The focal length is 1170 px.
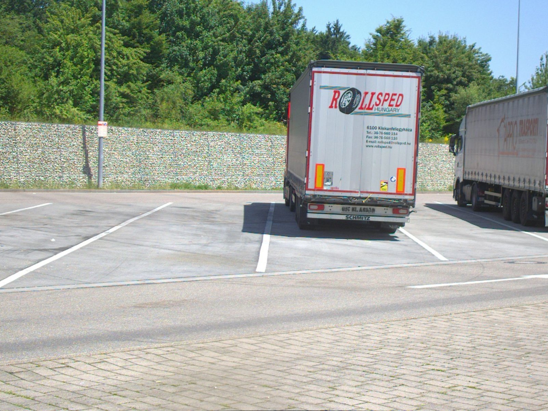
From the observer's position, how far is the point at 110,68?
52.5m

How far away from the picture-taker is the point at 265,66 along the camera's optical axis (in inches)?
2355

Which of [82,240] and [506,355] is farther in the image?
[82,240]

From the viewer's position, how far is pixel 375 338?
1019cm

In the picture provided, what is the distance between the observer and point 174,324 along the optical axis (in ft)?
39.2

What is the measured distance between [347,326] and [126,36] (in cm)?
4312

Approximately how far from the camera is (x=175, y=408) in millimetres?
7125

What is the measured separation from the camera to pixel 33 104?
4879 centimetres

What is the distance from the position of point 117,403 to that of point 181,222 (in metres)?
22.5

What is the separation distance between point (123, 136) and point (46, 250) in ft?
94.7

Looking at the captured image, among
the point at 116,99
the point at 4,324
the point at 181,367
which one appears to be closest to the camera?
the point at 181,367

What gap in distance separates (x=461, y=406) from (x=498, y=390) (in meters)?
0.58

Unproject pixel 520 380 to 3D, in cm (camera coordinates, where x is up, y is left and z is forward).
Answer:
(-124, -177, 838)

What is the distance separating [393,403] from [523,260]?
1624 cm

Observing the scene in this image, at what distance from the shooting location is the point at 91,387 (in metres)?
7.72

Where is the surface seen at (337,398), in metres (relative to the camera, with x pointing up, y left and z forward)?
(-1.23, -0.41, 7.56)

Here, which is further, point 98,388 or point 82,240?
point 82,240

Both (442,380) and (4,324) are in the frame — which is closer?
(442,380)

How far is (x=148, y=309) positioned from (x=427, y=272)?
287 inches

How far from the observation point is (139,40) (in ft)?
180

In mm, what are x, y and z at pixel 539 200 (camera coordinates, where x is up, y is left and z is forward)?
(130, -7774, 34209)

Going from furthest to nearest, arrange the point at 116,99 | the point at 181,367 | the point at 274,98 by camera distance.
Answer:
the point at 274,98 > the point at 116,99 > the point at 181,367

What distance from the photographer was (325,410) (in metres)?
7.25
